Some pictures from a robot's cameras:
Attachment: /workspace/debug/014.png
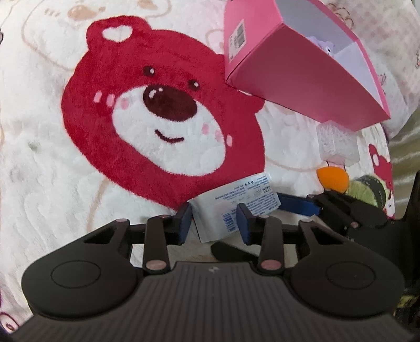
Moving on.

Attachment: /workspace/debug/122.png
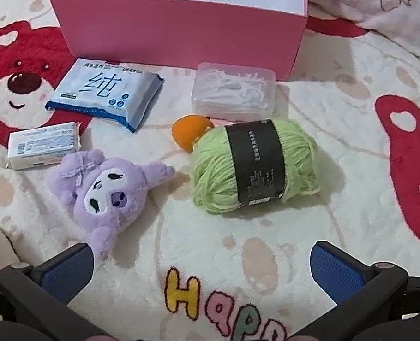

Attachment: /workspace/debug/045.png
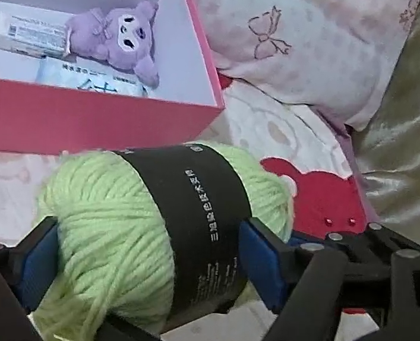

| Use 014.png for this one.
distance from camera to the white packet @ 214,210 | 15.5 cm |
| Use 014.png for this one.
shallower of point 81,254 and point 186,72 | point 81,254 |
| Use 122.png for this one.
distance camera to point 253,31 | 34.4 cm |
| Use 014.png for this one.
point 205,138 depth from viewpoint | 19.0 cm |
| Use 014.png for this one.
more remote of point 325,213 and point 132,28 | point 132,28 |
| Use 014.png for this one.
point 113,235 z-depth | 7.5 cm |
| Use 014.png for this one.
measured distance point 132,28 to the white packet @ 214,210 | 22.8 cm |
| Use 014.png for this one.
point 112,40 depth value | 17.2 cm |
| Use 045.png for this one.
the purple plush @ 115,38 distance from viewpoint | 48.2 cm |
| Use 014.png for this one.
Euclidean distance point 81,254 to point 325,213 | 19.1 cm |
